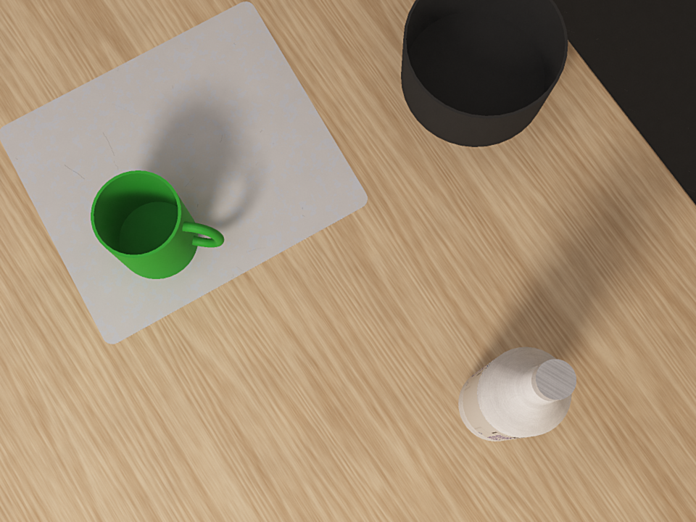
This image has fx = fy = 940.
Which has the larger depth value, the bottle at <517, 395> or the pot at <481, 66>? pot
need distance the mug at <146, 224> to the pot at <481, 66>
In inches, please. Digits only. 16.2
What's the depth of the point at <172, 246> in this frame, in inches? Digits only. 36.5
